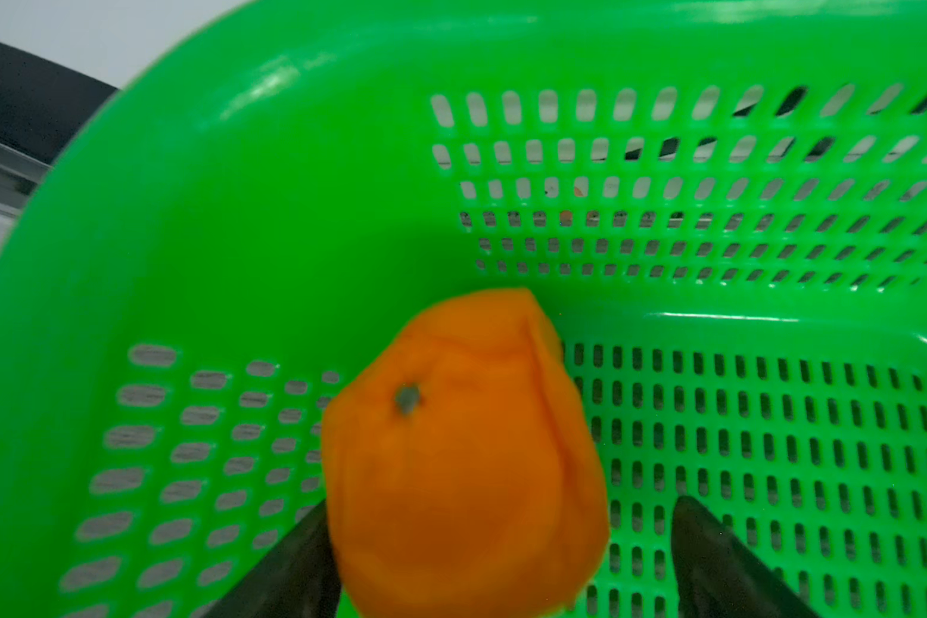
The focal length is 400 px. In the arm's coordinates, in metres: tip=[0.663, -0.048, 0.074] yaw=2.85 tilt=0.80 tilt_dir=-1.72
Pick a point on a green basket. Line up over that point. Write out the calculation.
Green basket: at (227, 201)
Spot straight below the gripper: (515, 501)
Gap right in the picture ≈ -0.048 m
Gap up in the picture ≈ 0.061 m
Picture right, in the arm's axes = (cos(yaw), sin(yaw)) = (cos(2.85), sin(2.85)) = (-0.958, 0.287)
Picture up, in the arm's axes = (-sin(yaw), cos(yaw)) = (-0.287, -0.958)
Move = gap right * picture right + gap up * picture up = -0.048 * (-0.958, 0.287) + 0.061 * (-0.287, -0.958) = (0.028, -0.072) m
Goal = tip + move = (0.663, -0.048) + (0.028, -0.072) = (0.691, -0.120) m
Length of the move = sqrt(0.028^2 + (-0.072)^2) = 0.077 m
Already lined up (within 0.02 m)? 0.077 >= 0.02, so no
